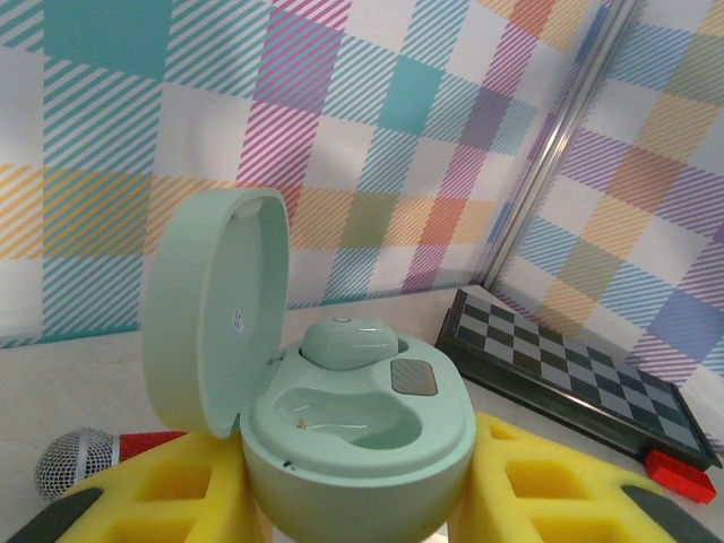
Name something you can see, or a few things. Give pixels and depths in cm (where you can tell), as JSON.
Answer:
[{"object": "microphone", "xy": [74, 458], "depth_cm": 28.3}, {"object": "lid", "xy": [215, 306]}, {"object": "charging case", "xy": [356, 436]}]

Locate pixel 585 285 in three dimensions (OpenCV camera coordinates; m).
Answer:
(0.425, 0.023, 0.817)

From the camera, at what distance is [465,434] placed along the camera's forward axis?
0.228 feet

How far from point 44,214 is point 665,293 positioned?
85.7 centimetres

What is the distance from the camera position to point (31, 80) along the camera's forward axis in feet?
1.103

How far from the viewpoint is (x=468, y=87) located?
63.2cm

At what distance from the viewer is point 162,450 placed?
7.0 cm

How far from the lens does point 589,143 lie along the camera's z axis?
0.794 m

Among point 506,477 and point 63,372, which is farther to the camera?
point 63,372

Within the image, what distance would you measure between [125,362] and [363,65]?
16.11 inches

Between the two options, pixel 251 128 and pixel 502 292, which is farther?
pixel 502 292

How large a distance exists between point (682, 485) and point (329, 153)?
0.568 m

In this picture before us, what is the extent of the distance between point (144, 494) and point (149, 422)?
364 mm

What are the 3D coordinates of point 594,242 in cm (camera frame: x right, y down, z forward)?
(43.3, -5.5, 80.1)

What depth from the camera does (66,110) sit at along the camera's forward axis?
35.9cm

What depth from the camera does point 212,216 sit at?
0.063 metres

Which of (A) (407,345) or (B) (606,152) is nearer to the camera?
(A) (407,345)

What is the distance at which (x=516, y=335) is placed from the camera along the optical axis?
0.652m
